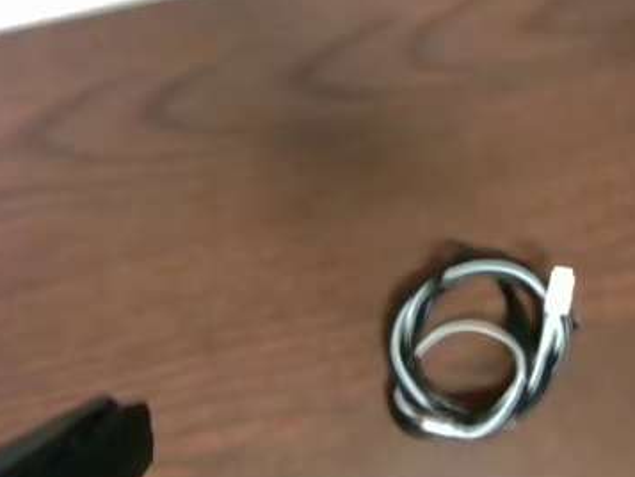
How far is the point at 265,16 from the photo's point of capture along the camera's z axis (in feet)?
1.542

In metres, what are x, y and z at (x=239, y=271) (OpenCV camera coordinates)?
(-0.051, 0.022, 0.409)

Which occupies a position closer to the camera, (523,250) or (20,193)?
(523,250)

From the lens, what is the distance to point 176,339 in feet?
1.309

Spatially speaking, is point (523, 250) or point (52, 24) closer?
point (523, 250)

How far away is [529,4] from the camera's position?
0.455 m

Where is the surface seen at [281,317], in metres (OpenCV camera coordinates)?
(-0.022, 0.052, 0.396)

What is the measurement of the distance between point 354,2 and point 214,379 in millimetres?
308

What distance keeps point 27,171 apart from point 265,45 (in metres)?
0.193

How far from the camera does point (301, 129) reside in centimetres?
43.8

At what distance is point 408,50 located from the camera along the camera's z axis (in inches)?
17.75

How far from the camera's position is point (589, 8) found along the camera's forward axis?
0.450 m

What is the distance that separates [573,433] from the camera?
35.4 cm

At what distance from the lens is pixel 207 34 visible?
46.9 cm

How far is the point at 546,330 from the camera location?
347mm

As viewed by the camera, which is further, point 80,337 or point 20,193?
point 20,193

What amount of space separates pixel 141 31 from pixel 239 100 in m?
0.100

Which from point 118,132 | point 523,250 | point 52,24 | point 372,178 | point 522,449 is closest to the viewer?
point 522,449

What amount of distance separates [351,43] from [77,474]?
16.45 inches

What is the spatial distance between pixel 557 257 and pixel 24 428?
1.187 ft

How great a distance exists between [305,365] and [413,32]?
0.271 metres

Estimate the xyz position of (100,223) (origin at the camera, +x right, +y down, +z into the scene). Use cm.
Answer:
(-14.6, -1.1, 42.9)

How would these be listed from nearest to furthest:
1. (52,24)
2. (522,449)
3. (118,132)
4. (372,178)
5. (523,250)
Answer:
(522,449), (523,250), (372,178), (118,132), (52,24)
